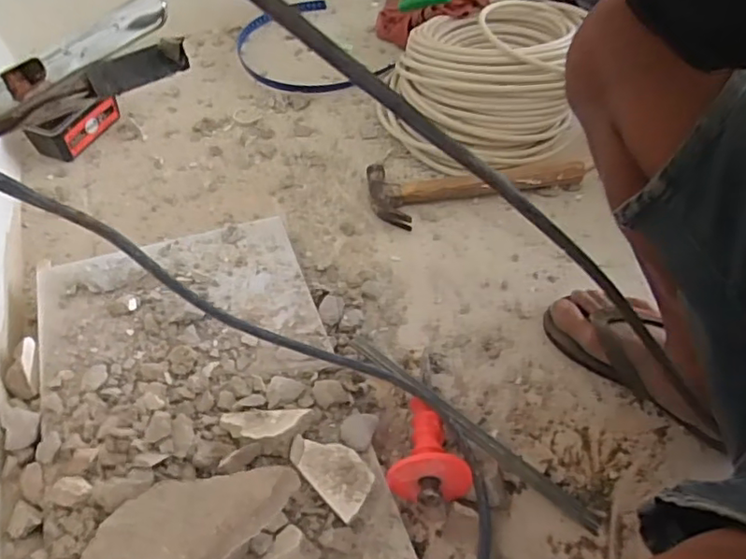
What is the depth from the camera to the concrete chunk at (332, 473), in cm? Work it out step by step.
Edges: (296, 435), (361, 507)
True span across the line of sight: about 9.0 cm
Span in the image = sqrt((361 - 296)^2 + (507 - 435)^2) = 97 px
Focal length: about 590 px
Depth = focal length * true span / span in the image = 590 * 9.0 / 97 = 54.7 cm
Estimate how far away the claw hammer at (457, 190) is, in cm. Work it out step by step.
Edges: (367, 186), (580, 183)
True span across the line of sight: about 30.4 cm
Span in the image = sqrt((580 - 367)^2 + (186 - 183)^2) = 213 px
Depth = focal length * true span / span in the image = 590 * 30.4 / 213 = 84.2 cm
